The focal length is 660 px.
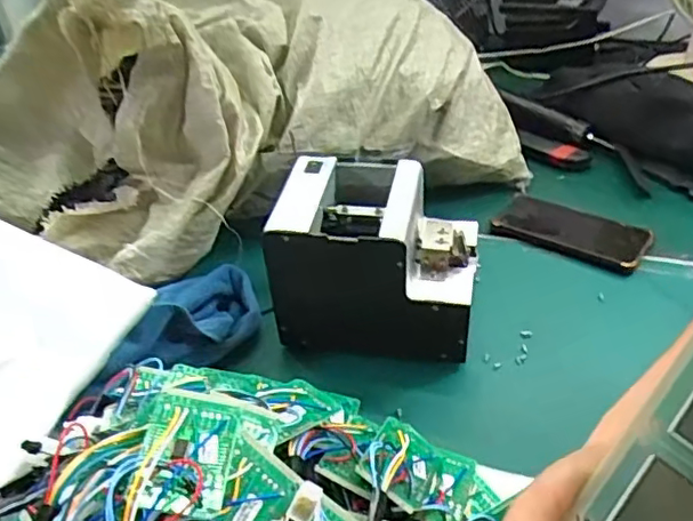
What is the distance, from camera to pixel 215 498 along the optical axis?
0.348 meters

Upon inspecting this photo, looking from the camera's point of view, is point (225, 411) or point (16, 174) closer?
point (225, 411)

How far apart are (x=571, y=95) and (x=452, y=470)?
1.994ft

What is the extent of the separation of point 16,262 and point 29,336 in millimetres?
99

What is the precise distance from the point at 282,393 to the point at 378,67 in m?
0.449

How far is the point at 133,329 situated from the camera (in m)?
0.591

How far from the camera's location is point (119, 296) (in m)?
0.578

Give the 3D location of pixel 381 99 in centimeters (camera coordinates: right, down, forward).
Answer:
(4.0, -18.2, 76.9)

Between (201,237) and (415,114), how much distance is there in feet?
0.935

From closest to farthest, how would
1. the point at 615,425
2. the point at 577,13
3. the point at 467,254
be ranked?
the point at 615,425 < the point at 467,254 < the point at 577,13

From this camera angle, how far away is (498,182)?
85.1cm

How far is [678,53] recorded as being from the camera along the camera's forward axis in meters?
1.003

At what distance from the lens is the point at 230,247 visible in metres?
0.708

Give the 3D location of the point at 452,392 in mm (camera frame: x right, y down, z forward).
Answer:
(98, 122, 604)

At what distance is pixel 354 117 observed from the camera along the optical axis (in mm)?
750

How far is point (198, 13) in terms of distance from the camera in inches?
34.61

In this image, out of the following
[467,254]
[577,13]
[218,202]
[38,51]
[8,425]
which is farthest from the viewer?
[577,13]

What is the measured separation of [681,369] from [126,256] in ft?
1.779

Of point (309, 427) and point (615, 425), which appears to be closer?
point (615, 425)

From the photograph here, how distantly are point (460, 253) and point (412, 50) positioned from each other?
0.296 m

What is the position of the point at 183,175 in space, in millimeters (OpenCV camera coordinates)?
(-182, -94, 747)

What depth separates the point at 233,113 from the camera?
0.699 meters

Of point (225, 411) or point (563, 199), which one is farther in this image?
point (563, 199)
